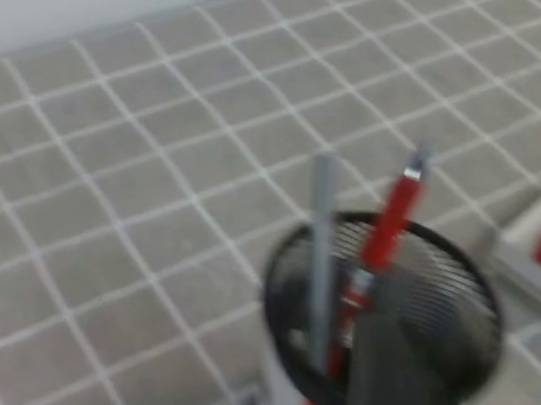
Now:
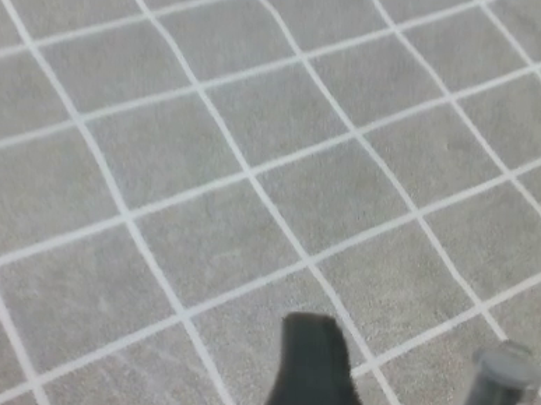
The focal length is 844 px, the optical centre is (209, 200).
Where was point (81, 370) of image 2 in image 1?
[176, 272]
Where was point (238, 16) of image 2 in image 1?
[251, 89]
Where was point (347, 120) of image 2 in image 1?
[322, 140]
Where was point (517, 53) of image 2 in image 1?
[432, 94]
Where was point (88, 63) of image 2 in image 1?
[164, 122]
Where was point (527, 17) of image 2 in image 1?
[438, 73]
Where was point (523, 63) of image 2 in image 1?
[436, 100]
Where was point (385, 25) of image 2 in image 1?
[344, 86]
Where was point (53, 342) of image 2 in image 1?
[159, 260]
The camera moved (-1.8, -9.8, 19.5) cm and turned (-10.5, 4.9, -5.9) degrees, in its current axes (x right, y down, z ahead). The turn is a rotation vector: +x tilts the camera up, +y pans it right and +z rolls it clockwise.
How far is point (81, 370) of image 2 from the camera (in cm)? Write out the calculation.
Match in image 1: (176, 272)
Lens distortion: small
With the camera's turn undone = (176, 272) rotated by (10.5, -4.9, 5.9) degrees = (104, 109)
Shift in y = 109 - 370 = -261 px
Pixels from centre = 109 - 200 = -91 px
Depth = (focal length × move down - pixels from centre × move ahead) / shift = (844 × (-9.8) - (-91) × 19.5) / (-261) = (-8271.2 - (-1774.5)) / (-261) = -6496.7 / (-261) = 24.9 cm
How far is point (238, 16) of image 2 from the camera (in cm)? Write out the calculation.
Match in image 1: (251, 89)
Lens distortion: small
With the camera's turn undone = (251, 89) rotated by (10.5, -4.9, 5.9) degrees = (199, -72)
Shift in y = -72 - 16 = -88 px
Pixels from centre = -72 - 200 = -272 px
Depth = (focal length × move down - pixels from centre × move ahead) / shift = (844 × (-9.8) - (-272) × 19.5) / (-88) = (-8271.2 - (-5304)) / (-88) = -2967.2 / (-88) = 33.7 cm
